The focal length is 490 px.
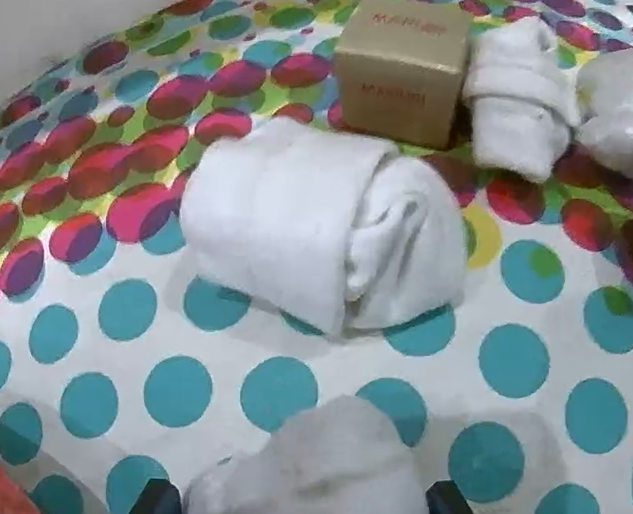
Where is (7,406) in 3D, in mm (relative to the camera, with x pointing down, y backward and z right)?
(53, -155, -121)

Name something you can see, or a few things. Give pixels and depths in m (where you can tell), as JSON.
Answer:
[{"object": "small brown box", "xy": [399, 71], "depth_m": 0.163}, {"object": "crumpled clear bag", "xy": [627, 104]}, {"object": "bigger rolled white sock", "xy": [323, 228], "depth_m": 0.121}]

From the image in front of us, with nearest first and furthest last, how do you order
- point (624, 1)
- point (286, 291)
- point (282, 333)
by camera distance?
point (286, 291) → point (282, 333) → point (624, 1)

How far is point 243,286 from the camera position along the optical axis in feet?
0.473

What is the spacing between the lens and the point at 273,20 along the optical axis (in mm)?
245

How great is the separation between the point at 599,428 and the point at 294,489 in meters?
0.103

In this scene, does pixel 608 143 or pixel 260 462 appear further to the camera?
pixel 608 143

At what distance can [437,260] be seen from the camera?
0.135m

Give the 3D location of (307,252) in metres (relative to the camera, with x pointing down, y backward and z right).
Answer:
(-0.001, -0.124, -0.002)

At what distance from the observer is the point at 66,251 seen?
0.186m

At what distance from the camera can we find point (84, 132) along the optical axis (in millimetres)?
221

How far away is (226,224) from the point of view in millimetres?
129

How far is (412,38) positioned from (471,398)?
12.6 cm

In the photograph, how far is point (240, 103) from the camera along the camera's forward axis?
0.700ft

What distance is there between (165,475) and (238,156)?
0.101 m

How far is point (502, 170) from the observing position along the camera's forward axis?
0.182 m

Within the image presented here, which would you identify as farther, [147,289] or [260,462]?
[147,289]

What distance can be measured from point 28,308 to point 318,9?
0.210 m
